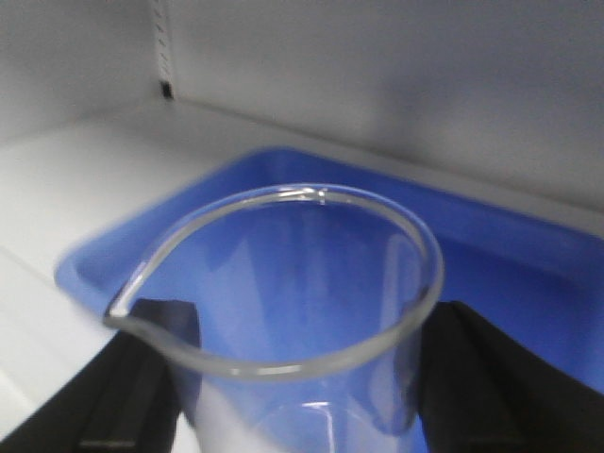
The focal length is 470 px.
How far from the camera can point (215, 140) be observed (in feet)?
2.17

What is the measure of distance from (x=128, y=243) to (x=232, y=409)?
12.11 inches

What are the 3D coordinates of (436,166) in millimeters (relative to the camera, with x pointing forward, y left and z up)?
(529, -153, 51)

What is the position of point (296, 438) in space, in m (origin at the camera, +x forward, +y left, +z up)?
(0.089, 0.001, -0.043)

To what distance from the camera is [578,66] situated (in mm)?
414

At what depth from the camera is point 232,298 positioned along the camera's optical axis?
130mm

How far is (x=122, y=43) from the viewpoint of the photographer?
2.204ft

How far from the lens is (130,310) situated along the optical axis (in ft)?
0.30

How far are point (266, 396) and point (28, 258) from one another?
39.8 centimetres

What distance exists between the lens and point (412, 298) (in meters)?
0.10

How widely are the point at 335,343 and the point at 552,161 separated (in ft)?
1.32

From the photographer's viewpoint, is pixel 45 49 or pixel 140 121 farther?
pixel 140 121

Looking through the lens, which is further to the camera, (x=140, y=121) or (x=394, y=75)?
(x=140, y=121)

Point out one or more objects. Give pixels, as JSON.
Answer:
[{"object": "beaker", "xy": [282, 367]}]

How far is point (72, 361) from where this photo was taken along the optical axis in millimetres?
304

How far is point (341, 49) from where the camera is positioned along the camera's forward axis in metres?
0.54

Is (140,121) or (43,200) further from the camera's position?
(140,121)

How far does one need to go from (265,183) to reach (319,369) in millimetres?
410
